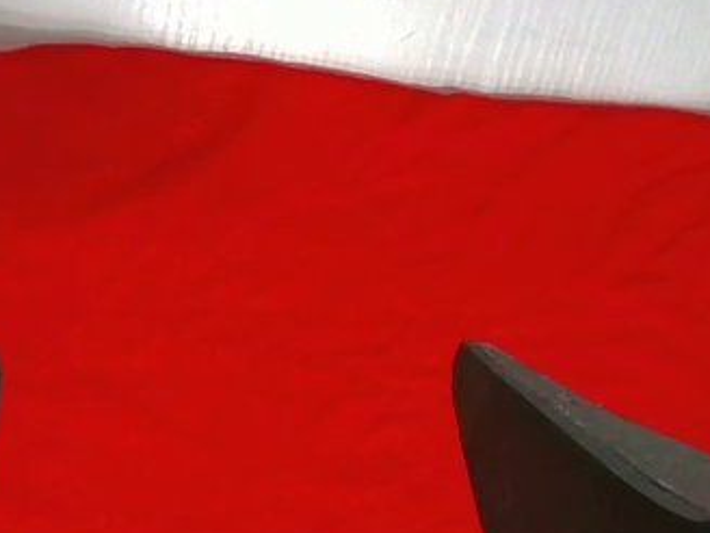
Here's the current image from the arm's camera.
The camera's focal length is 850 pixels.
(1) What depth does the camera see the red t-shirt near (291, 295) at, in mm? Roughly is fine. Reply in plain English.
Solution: Measured from the camera, the red t-shirt near (291, 295) is 275 mm away.
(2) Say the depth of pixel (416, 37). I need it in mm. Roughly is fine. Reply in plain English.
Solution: Looking through the camera, pixel (416, 37) is about 256 mm away.
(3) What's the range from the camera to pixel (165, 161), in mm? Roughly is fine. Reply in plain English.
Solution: Pixel (165, 161) has a depth from the camera of 239 mm.
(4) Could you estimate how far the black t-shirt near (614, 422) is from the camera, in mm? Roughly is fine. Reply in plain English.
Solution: There isn't a black t-shirt in this view.
